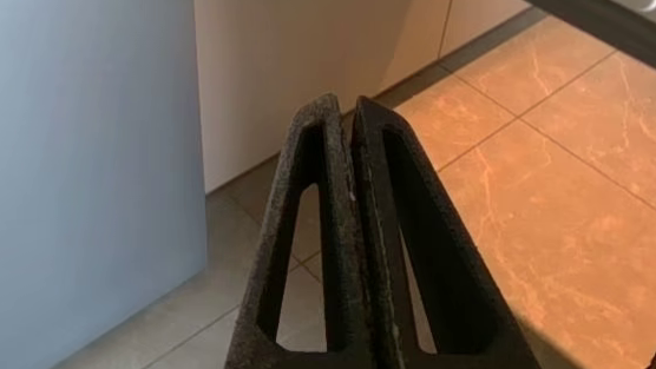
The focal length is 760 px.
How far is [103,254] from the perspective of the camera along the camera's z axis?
101.2 centimetres

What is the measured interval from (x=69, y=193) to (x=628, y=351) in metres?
0.862

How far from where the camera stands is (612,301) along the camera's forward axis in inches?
49.57

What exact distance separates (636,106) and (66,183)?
45.80 inches

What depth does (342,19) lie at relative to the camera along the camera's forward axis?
1.199 metres

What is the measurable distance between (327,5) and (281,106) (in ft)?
0.596

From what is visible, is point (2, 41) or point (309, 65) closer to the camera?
point (2, 41)

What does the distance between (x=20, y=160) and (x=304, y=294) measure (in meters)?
0.542

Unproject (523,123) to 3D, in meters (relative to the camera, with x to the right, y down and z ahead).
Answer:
(0.378, -0.124, 1.512)

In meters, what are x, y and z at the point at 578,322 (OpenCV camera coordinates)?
(0.389, 0.214, 1.229)

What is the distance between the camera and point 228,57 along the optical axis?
1.070 meters

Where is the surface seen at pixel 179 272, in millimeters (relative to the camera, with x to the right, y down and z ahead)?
(-233, 134, 1169)

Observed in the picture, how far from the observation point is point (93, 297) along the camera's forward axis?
1.053 metres

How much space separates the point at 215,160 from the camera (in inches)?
47.16

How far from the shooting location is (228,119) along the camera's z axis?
1.158 m

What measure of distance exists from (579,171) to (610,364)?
39.1cm

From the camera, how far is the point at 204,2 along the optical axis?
0.969 m

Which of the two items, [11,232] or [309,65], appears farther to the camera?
[309,65]

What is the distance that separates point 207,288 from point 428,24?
621mm

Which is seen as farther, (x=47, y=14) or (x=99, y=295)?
(x=99, y=295)

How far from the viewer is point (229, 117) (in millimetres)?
1154
